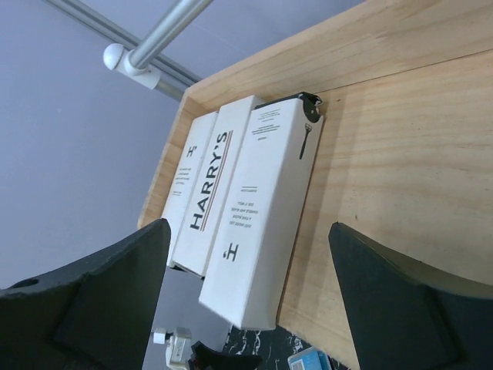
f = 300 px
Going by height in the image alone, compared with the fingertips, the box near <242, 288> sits lower.
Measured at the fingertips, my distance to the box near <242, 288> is 7.1 centimetres.
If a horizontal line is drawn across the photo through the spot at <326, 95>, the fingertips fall below it.
